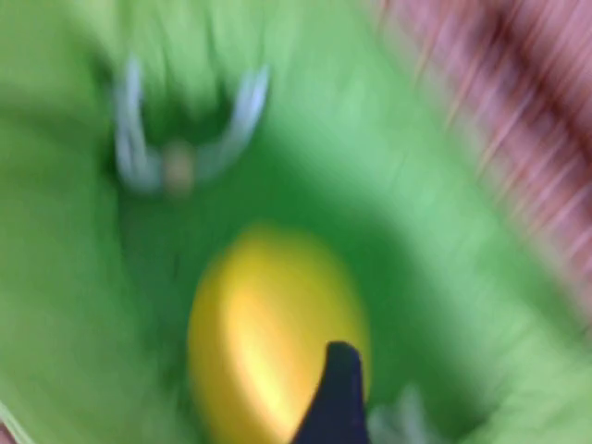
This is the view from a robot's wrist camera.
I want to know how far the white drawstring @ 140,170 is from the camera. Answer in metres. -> The white drawstring @ 140,170 sits about 0.269 meters away.
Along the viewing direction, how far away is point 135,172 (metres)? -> Its depth is about 0.269 meters.
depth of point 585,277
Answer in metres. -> Roughly 0.259 meters.
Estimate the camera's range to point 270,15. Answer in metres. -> 0.261 meters or so.
